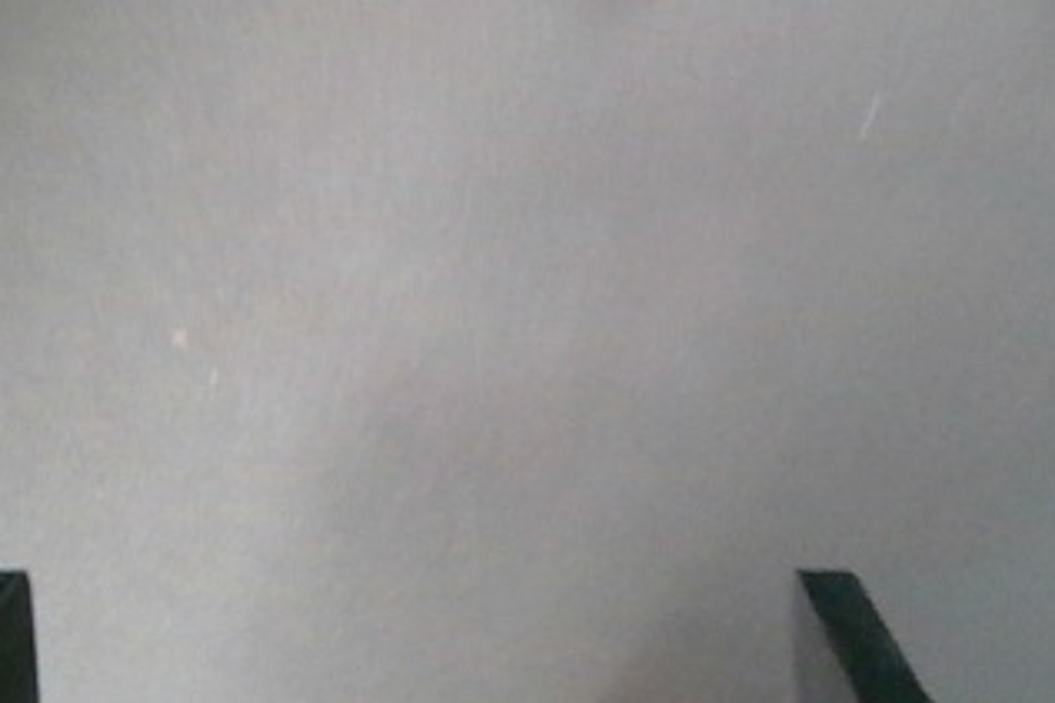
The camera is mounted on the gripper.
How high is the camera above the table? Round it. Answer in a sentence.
The camera is at 10 inches.
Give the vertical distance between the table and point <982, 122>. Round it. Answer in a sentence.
It's 0 inches up.
